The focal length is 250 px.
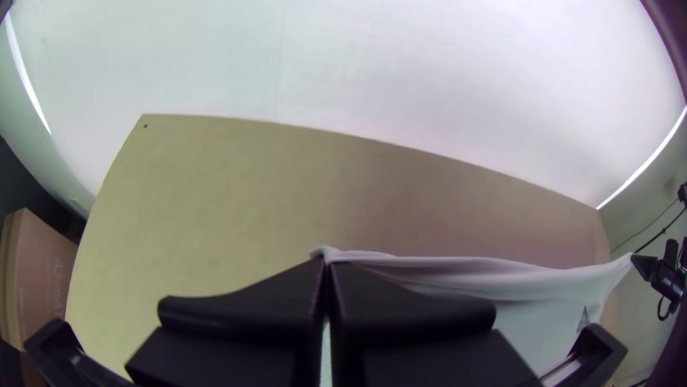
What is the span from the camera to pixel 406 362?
3.4 cm

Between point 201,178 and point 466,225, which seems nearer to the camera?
point 201,178

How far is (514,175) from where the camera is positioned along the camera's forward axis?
39.1 centimetres

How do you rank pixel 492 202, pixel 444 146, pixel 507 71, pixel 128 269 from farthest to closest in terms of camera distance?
pixel 444 146, pixel 492 202, pixel 507 71, pixel 128 269

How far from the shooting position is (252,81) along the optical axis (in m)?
0.267

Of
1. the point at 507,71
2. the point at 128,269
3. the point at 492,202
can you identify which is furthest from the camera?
the point at 492,202

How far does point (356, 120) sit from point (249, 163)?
0.151 m

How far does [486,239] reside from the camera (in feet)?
0.904

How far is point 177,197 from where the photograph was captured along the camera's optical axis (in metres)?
0.229

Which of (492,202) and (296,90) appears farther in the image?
(492,202)

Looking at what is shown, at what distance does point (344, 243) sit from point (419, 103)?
0.202m

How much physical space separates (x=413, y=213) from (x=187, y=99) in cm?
32.9

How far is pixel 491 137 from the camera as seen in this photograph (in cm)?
32.3

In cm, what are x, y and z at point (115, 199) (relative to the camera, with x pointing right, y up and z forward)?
(-24.8, -0.3, 20.9)

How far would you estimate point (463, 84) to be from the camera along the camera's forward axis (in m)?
0.255

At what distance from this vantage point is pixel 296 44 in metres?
0.228

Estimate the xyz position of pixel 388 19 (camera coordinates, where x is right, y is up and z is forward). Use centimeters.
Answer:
(6.2, 18.0, 19.8)

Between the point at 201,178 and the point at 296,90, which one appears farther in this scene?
the point at 296,90

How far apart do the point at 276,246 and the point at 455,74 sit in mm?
282

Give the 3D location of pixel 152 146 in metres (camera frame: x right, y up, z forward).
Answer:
(-0.223, 0.064, 0.253)

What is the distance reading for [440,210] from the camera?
28.2 cm

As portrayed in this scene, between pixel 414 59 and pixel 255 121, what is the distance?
21.0 cm

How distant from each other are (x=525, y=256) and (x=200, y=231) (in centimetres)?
42.7
